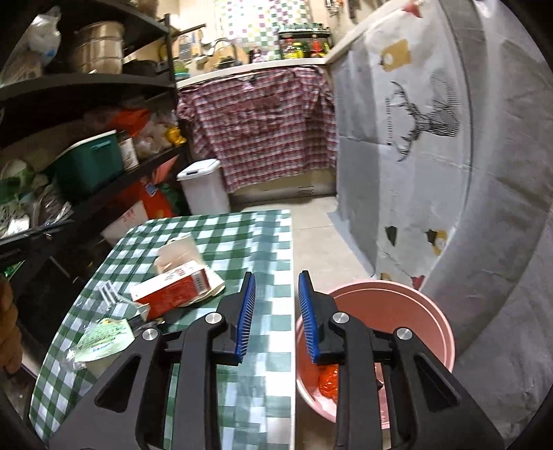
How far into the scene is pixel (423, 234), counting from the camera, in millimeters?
379

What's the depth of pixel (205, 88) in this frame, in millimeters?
907

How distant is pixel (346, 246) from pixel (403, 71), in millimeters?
707

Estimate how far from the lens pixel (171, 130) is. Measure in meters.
0.972

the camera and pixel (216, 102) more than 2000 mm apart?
nope

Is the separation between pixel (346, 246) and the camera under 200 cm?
yep

